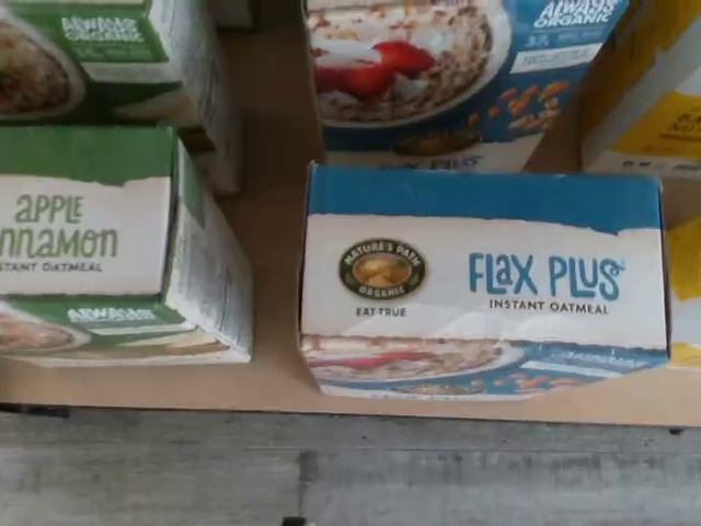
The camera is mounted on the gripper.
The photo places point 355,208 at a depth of 9.0 inches.
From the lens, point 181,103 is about 12.2 inches away.
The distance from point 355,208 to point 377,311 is 1.5 inches.
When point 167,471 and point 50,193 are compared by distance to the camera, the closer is point 50,193.
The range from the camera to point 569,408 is 16.4 inches.
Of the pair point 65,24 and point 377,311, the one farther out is point 65,24.
